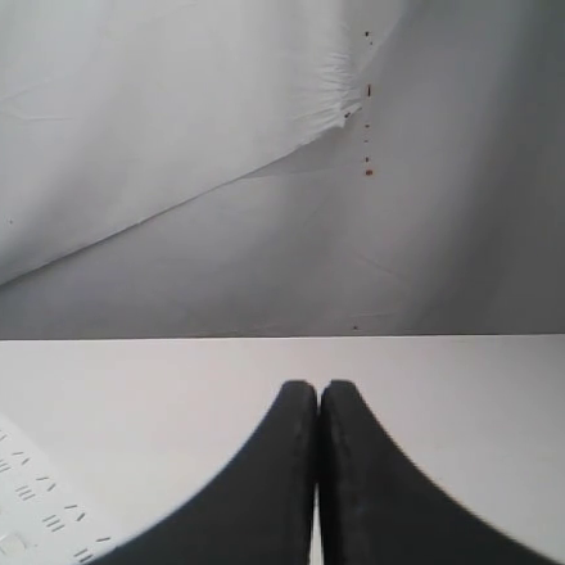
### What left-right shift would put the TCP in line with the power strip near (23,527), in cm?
17.7cm left

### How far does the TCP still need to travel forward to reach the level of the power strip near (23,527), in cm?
22.1cm

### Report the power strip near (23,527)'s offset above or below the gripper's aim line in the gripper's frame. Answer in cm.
20.8cm down

